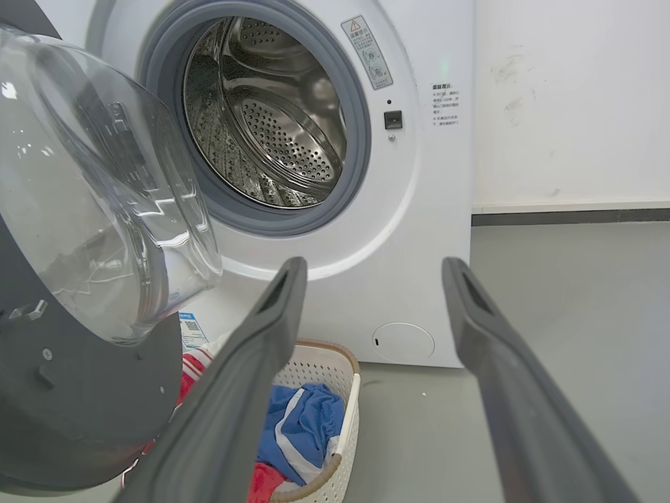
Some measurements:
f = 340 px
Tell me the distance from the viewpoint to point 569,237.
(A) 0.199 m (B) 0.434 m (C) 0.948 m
(C)
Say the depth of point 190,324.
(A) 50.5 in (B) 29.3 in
(B)
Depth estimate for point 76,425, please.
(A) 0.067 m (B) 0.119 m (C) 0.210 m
(C)
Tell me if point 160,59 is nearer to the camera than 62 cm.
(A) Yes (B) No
(A)
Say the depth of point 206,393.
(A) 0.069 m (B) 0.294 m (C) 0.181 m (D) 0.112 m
(A)
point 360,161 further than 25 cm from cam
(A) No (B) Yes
(B)
